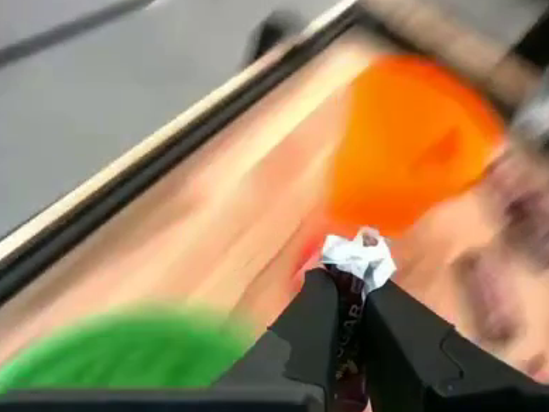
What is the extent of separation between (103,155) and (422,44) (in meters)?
1.109

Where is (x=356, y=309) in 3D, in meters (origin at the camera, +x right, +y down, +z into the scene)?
(0.017, 0.021, 0.092)

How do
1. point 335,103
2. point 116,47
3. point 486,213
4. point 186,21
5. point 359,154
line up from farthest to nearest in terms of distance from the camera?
1. point 186,21
2. point 116,47
3. point 335,103
4. point 486,213
5. point 359,154

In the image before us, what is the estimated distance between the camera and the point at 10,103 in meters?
1.523

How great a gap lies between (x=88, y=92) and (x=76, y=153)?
0.932 feet

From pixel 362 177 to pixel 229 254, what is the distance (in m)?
0.137

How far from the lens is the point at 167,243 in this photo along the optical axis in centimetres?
39.9

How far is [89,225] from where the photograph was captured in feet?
1.252

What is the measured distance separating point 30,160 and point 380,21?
1157mm

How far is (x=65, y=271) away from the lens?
1.190 feet

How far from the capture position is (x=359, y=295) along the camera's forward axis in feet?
0.303

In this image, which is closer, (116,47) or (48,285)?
(48,285)

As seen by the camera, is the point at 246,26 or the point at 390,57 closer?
the point at 390,57

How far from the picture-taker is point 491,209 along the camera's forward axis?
0.533m

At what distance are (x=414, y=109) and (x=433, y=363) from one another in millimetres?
450

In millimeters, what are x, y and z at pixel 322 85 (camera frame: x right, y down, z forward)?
(62, -154, 584)

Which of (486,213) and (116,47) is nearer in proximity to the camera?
(486,213)

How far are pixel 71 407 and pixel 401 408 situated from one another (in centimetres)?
4.7

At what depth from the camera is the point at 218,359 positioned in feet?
0.785

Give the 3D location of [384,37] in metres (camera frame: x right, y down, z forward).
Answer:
(0.167, -0.256, 0.684)

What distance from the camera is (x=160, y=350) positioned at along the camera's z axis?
0.782ft

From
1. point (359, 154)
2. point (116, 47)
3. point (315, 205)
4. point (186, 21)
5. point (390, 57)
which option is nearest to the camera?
point (359, 154)

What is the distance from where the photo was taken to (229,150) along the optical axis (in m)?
0.479
